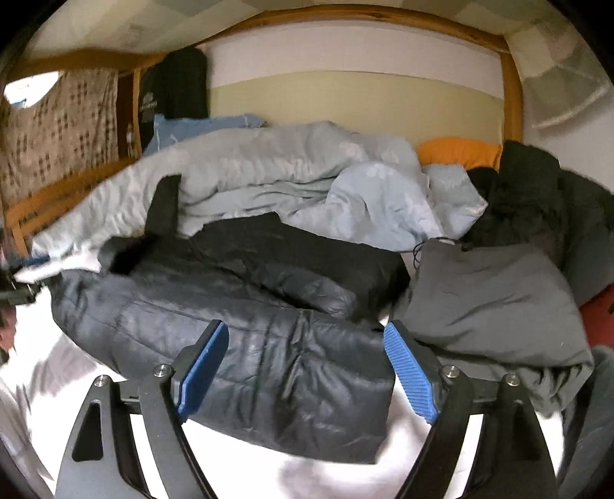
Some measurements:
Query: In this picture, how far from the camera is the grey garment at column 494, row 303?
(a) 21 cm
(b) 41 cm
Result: (a) 21 cm
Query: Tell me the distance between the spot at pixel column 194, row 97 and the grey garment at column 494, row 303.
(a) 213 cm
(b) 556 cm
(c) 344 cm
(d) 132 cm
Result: (d) 132 cm
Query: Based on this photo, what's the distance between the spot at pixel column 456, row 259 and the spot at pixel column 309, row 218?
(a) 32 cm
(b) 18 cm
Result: (a) 32 cm
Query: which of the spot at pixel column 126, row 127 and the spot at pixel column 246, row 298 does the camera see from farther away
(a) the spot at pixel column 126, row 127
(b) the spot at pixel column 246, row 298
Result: (a) the spot at pixel column 126, row 127
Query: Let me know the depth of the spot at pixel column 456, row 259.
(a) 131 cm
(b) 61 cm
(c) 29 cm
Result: (c) 29 cm
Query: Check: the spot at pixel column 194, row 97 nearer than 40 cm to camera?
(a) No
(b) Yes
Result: (a) No
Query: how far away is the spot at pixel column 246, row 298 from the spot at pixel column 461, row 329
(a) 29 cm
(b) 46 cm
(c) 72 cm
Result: (a) 29 cm
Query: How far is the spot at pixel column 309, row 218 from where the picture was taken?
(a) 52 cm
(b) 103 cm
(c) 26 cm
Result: (a) 52 cm
